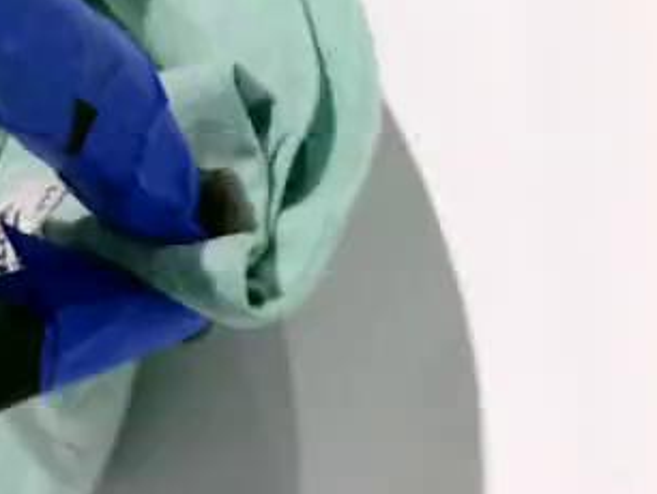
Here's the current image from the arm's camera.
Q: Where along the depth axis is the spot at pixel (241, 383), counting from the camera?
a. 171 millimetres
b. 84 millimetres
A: a
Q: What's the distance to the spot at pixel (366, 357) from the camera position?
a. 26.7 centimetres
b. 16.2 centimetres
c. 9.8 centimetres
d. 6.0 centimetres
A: b
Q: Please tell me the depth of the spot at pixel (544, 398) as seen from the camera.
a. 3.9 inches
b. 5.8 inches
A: b
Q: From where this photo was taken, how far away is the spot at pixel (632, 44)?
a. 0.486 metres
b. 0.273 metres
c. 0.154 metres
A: c
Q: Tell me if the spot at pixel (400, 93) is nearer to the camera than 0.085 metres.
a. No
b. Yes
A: a
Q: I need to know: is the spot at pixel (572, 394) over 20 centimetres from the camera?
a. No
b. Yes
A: a
